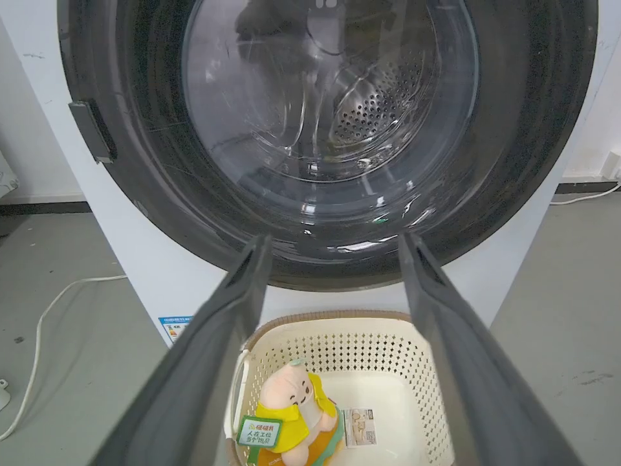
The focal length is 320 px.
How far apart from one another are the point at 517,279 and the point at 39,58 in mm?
915

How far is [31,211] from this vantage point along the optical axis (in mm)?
1106

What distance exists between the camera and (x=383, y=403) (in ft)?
1.74

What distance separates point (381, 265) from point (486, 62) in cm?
25.6

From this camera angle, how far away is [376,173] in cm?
41.1

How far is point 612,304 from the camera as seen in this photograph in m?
0.64

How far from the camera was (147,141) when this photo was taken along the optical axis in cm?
33.6

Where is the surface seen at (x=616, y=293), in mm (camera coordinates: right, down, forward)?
(725, 146, 662)

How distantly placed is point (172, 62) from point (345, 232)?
263mm

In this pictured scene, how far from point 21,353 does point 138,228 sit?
1.728 ft

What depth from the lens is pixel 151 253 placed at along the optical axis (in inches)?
17.94

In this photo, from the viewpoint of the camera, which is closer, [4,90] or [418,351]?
[418,351]

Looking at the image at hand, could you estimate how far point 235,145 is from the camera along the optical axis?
38.3cm

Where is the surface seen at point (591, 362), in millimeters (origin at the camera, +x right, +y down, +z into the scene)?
(546, 254, 550)

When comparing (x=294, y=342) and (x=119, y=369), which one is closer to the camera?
(x=294, y=342)

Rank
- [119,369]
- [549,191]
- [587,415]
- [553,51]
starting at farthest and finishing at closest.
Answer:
[119,369]
[587,415]
[549,191]
[553,51]

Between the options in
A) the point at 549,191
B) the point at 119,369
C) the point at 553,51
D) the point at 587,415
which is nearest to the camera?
the point at 553,51

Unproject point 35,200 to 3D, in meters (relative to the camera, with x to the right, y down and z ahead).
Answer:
(-0.892, -0.106, 1.072)

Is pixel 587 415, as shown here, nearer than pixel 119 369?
Yes

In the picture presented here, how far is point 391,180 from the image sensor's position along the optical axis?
1.330ft

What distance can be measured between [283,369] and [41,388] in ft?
1.68

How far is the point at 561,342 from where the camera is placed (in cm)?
58.8

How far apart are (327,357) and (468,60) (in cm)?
49.3
